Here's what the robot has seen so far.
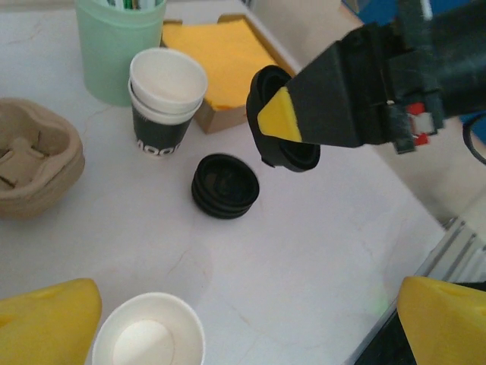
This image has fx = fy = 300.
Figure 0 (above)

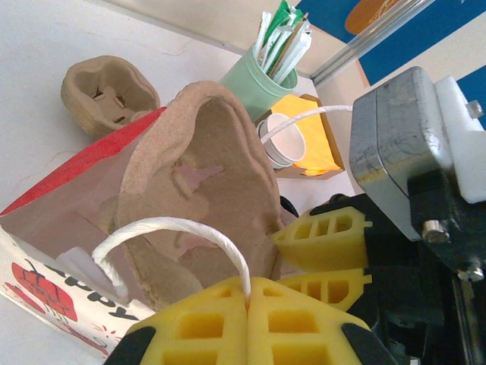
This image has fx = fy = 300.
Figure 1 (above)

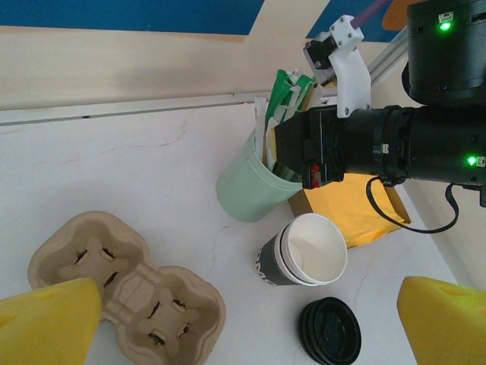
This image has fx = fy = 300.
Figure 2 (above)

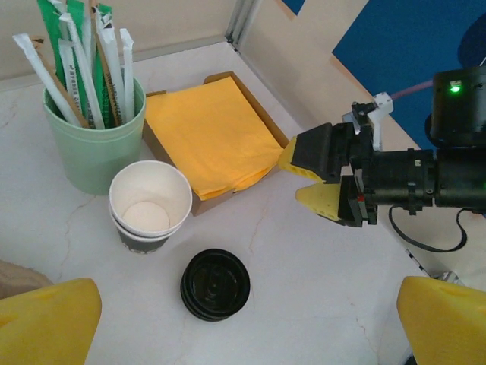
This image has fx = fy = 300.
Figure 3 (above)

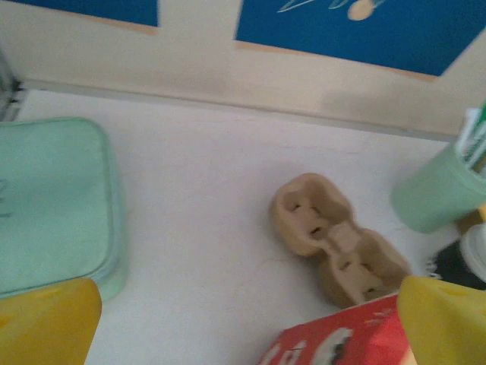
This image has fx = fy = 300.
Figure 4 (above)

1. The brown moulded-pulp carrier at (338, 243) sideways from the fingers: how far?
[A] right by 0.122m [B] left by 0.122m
[A] right by 0.122m
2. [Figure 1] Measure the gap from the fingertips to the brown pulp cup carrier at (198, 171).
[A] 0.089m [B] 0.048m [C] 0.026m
[A] 0.089m
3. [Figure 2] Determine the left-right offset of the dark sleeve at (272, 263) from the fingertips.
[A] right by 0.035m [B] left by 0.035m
[A] right by 0.035m
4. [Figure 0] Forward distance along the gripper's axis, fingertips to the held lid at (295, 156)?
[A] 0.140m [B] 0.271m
[A] 0.140m
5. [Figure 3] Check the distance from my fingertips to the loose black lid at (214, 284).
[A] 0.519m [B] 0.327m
[B] 0.327m
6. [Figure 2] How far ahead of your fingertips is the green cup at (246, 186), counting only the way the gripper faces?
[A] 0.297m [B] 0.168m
[A] 0.297m
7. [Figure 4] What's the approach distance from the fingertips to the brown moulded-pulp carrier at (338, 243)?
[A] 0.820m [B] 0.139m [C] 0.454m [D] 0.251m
[D] 0.251m
